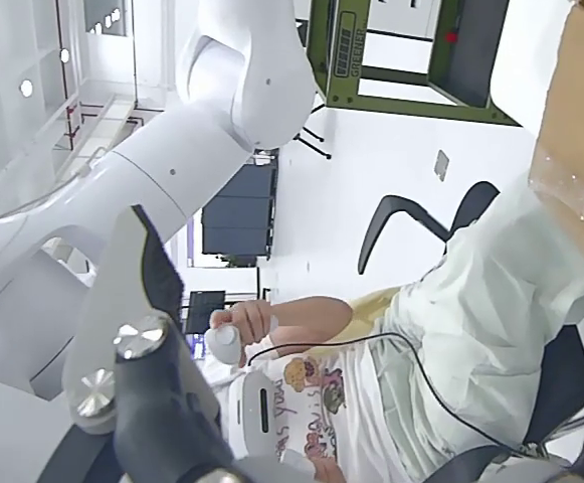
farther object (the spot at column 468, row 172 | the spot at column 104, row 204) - The spot at column 468, row 172.
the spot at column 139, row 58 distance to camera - 685.0 centimetres.
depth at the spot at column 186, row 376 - 8.8 centimetres.
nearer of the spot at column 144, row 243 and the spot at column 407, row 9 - The spot at column 144, row 243.
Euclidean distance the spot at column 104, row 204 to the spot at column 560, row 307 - 54.8 centimetres.
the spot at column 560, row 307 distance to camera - 59.9 centimetres.
